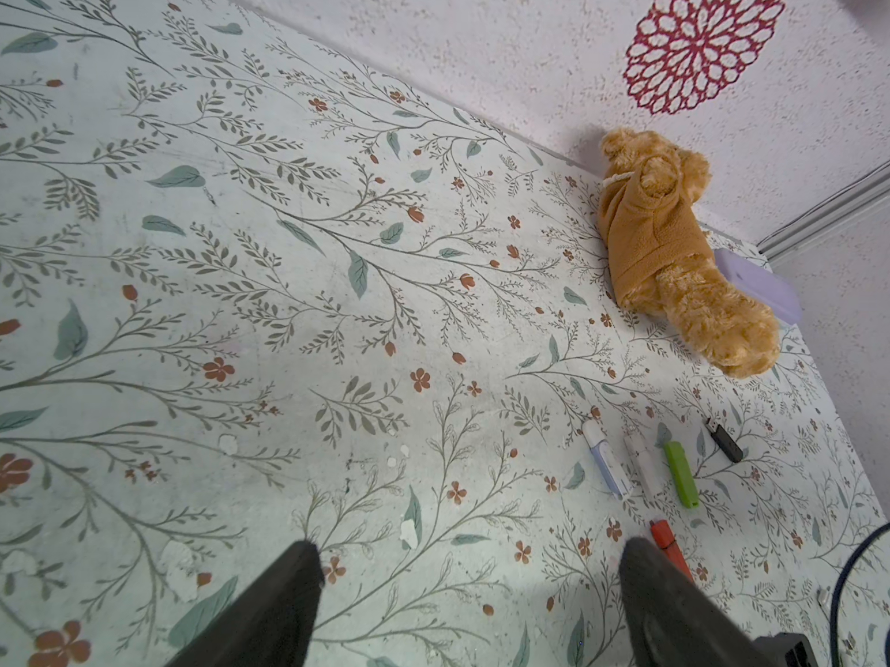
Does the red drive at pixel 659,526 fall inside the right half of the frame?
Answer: yes
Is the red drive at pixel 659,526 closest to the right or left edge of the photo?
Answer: right
